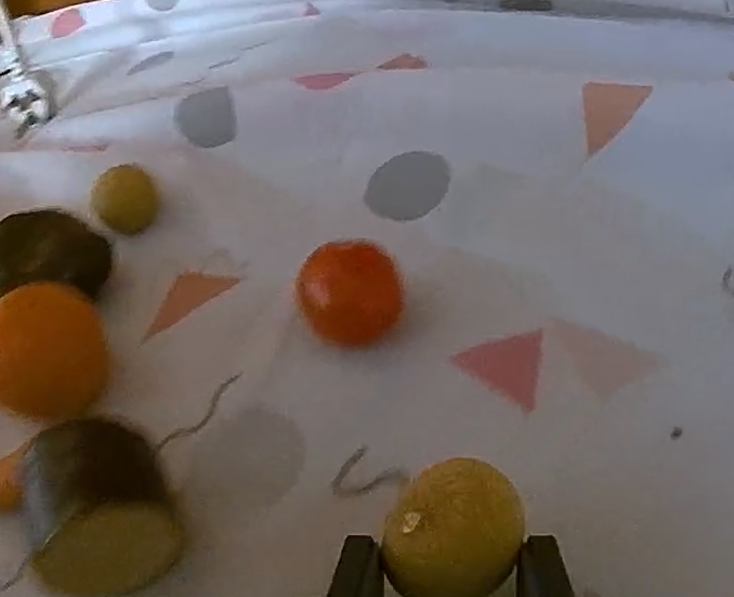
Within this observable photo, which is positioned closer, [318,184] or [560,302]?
[560,302]

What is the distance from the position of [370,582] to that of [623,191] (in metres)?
0.161

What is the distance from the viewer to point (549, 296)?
185mm

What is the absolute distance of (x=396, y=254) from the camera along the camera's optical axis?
0.209 m

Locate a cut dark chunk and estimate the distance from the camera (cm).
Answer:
[101, 510], 12.0 cm

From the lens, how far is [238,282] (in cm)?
21.3

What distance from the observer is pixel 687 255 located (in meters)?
0.186

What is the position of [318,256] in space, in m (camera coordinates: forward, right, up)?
(0.181, -0.013, 0.012)

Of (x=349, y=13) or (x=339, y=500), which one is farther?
(x=349, y=13)

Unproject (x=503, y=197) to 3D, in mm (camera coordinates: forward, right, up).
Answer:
(218, 45, 34)

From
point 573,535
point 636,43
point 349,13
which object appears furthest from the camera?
point 349,13

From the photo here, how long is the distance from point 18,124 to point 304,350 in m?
0.287

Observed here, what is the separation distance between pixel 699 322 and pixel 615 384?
0.112ft

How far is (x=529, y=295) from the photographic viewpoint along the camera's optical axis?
0.186 meters

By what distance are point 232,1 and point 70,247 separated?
0.243 metres

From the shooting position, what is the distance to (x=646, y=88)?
0.704ft

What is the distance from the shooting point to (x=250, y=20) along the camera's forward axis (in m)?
0.386

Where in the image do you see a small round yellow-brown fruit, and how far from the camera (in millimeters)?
(453, 532), 106 millimeters

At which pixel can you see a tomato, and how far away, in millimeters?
(350,294), 173 millimeters

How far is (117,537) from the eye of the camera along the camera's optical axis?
12.5 cm
